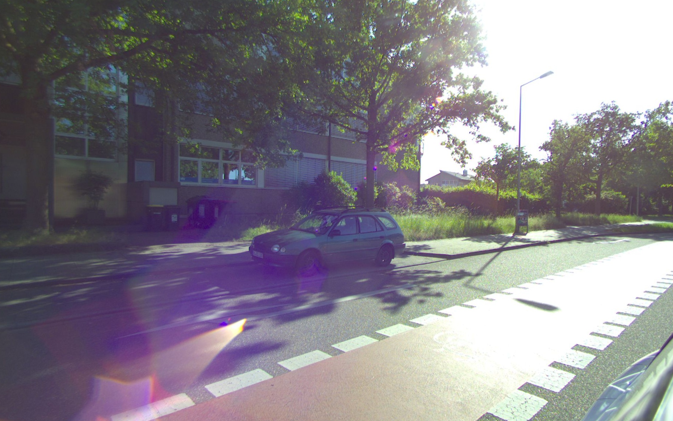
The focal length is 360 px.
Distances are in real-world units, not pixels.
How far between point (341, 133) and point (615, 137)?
3172cm

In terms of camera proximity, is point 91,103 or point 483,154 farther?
point 483,154

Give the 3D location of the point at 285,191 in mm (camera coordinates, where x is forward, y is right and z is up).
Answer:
(20760, -2968, 1059)

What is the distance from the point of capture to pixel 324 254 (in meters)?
8.00

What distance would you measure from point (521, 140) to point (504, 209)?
32.9 feet

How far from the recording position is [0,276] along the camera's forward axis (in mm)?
6320

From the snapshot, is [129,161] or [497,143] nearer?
[129,161]

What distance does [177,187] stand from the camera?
15436 millimetres

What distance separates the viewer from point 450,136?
18369mm

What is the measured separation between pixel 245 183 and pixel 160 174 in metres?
4.72

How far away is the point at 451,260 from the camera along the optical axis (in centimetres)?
1048

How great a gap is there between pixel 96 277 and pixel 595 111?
4913cm

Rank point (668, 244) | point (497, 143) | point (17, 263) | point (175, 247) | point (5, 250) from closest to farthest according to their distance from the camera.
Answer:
1. point (17, 263)
2. point (5, 250)
3. point (175, 247)
4. point (668, 244)
5. point (497, 143)

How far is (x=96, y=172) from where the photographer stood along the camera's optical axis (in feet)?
46.9

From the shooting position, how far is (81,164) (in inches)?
621

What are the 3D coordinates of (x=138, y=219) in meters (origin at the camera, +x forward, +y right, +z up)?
(15.10, -8.36, -0.34)

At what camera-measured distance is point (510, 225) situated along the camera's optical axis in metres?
21.3

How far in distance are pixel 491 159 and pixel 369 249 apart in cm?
1896

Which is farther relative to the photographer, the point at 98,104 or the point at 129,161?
the point at 129,161

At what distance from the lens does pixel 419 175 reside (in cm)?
3223

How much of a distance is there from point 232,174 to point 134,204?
905cm

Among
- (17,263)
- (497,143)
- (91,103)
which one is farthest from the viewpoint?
(497,143)

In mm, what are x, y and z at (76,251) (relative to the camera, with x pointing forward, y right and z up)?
(8597, -6266, -960)
